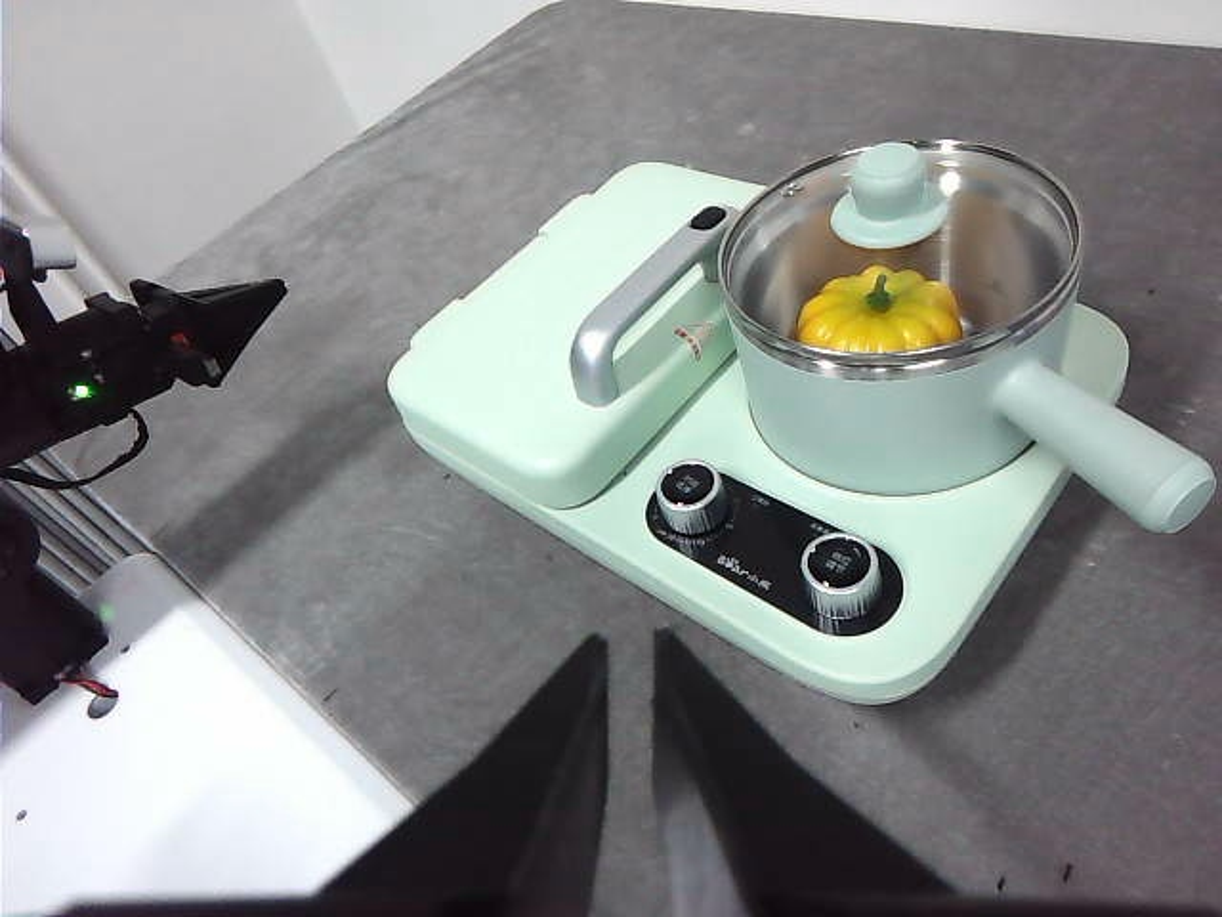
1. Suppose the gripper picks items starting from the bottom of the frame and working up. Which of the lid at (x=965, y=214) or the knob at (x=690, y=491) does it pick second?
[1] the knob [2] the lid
2
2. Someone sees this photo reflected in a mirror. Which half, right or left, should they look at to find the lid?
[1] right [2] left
2
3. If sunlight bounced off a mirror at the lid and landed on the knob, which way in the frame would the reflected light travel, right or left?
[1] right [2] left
2
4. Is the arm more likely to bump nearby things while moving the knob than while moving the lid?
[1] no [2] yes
1
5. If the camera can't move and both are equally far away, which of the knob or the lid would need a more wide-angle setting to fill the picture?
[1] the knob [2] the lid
2
